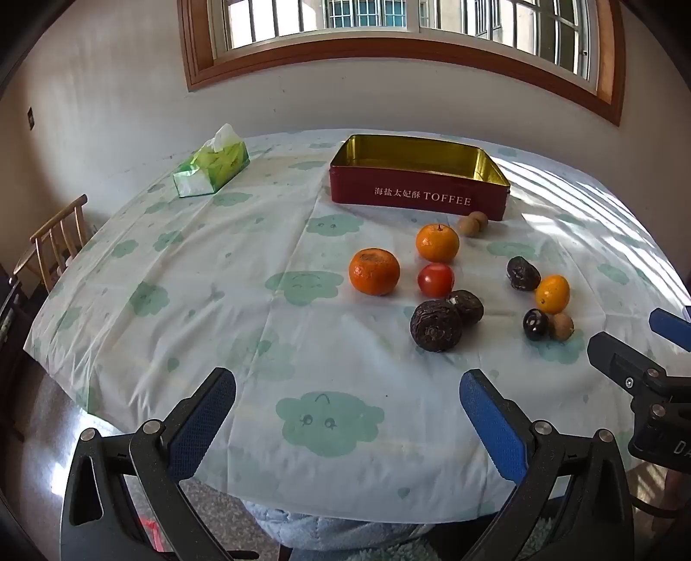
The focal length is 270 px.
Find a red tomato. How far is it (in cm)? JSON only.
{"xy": [435, 280], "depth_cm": 20.5}
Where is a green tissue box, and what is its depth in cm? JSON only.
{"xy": [213, 166], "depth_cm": 37.7}
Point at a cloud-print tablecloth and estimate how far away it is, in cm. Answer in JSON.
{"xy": [259, 302], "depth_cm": 22.5}
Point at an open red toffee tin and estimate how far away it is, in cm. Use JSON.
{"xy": [418, 194], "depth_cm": 30.0}
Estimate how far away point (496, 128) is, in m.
0.613
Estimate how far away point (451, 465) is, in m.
0.129
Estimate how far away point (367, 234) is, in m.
0.284
